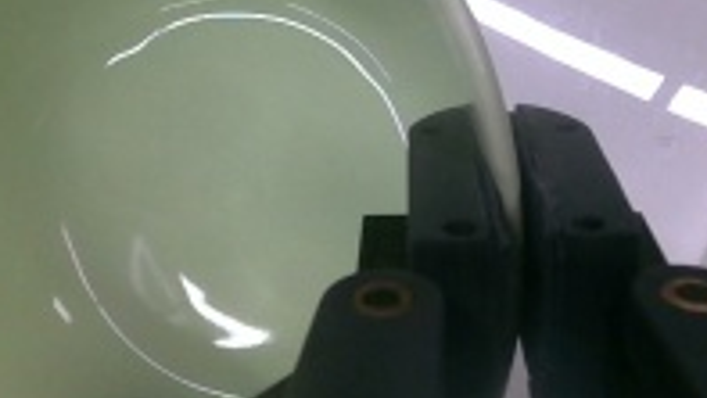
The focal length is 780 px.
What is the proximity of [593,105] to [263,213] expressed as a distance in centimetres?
9.2

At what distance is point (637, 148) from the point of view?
0.193m

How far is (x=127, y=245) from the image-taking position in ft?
0.555

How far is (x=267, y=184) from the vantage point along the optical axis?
0.532 feet

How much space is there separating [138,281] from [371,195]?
54mm

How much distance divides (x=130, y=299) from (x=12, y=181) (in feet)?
0.113

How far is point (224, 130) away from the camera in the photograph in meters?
0.163

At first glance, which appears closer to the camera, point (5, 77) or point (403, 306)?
point (403, 306)

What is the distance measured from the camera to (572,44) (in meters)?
0.200

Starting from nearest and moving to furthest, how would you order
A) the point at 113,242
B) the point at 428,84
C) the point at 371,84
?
the point at 428,84, the point at 371,84, the point at 113,242

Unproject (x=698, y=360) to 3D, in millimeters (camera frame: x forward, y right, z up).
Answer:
(61, 27, -13)

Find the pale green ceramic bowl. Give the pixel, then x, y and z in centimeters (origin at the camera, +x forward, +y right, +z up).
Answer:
(80, 163), at (16.6, -5.5, 0.8)

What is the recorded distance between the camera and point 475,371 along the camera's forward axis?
0.258ft

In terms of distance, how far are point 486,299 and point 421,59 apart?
2.30 inches

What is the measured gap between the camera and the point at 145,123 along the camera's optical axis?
6.49 inches

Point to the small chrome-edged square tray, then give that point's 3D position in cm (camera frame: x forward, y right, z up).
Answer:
[669,34], at (19.1, 8.1, 4.2)

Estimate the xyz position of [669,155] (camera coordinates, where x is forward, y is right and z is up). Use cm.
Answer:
(19.0, 8.0, 1.1)

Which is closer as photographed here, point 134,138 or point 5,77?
point 5,77

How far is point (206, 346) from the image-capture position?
16.8 centimetres
